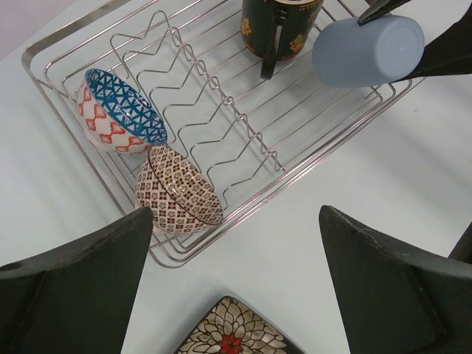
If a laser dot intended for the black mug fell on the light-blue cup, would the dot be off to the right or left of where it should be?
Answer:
right
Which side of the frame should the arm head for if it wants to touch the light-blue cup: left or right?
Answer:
right
